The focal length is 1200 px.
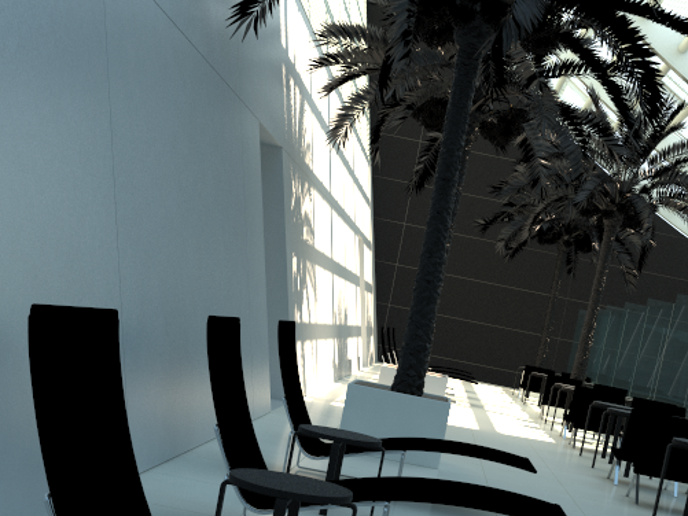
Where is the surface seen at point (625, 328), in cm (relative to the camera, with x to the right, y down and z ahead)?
(595, 145, 2511)

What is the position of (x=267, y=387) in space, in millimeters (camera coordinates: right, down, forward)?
(-872, 1466, 13644)

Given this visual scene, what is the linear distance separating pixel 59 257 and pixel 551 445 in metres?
11.5

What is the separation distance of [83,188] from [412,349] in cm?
537

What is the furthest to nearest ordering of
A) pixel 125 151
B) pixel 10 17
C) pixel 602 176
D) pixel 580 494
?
pixel 602 176
pixel 580 494
pixel 125 151
pixel 10 17

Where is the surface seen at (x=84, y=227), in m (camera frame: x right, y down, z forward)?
(-1.45, -0.15, 7.04)

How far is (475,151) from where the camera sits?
36.7m

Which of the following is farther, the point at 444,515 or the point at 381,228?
the point at 381,228

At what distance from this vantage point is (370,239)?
3477 cm

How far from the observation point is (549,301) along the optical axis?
33.1 metres

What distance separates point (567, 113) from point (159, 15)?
9.06 metres

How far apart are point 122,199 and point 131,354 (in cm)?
98

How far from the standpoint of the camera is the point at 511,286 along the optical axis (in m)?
36.3

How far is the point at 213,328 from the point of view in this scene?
6.21 meters

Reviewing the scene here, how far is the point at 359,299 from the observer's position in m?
29.3

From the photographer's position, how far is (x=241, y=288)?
40.1 feet

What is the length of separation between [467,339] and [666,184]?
39.1ft

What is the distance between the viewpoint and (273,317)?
1589cm

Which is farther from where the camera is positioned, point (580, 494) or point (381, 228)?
point (381, 228)

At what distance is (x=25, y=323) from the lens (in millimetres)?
5946

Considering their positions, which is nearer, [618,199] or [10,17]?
[10,17]

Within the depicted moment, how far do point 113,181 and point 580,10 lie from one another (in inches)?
226

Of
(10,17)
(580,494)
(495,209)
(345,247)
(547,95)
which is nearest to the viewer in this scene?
(10,17)
